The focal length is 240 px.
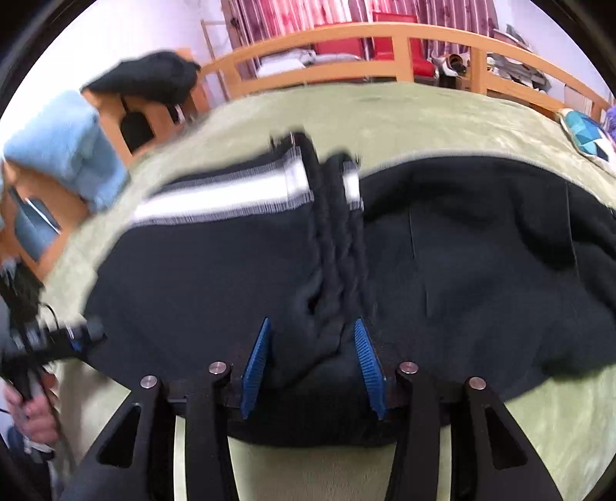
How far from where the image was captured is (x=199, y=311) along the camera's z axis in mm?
160

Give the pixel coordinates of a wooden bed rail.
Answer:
(385, 34)

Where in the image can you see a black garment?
[146, 81]

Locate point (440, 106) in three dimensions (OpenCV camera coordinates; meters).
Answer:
(0.317, -0.383, 0.430)

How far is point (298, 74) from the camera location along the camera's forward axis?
2.195ft

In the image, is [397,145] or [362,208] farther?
[397,145]

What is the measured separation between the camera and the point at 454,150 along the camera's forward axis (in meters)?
0.30

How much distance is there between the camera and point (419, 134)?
34.3 cm

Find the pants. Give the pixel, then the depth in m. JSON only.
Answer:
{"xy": [462, 262], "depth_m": 0.146}

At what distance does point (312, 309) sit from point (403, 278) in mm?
64

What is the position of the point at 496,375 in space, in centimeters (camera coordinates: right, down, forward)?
(11.1, 6.7, 9.9)

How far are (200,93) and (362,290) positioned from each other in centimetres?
117.3

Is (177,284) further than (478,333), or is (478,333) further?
(177,284)

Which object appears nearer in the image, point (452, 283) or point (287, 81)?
point (452, 283)

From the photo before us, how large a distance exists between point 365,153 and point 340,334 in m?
0.28

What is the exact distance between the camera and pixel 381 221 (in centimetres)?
18.3

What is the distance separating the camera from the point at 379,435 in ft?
0.34

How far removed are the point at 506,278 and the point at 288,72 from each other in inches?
36.21

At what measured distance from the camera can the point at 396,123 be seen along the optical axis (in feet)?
1.27

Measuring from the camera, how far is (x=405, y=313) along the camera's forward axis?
0.14 meters

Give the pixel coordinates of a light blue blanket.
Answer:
(65, 146)
